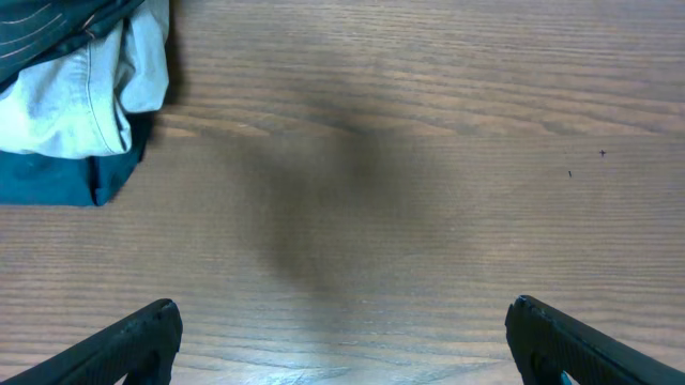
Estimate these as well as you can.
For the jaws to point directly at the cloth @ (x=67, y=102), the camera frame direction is up.
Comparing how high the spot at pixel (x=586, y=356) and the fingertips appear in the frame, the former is lower.
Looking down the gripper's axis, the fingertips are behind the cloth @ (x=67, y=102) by 15.7cm.
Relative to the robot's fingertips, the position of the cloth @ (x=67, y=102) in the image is higher.
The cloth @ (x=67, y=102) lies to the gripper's left.
